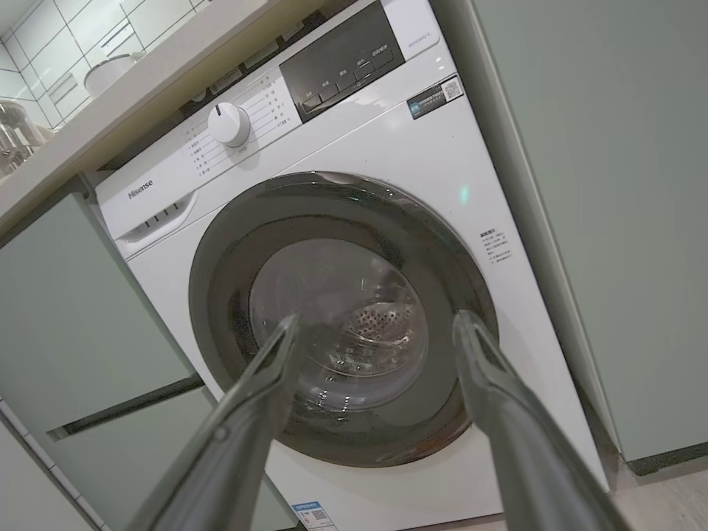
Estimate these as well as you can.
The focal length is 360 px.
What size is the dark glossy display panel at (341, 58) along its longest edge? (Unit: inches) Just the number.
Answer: 6.1
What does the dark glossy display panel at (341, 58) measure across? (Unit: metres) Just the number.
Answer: 0.083
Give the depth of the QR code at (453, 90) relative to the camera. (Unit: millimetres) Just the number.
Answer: 435
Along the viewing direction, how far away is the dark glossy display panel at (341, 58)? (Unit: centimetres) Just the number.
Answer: 45.8
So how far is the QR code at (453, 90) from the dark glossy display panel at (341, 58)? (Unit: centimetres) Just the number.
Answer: 15.0
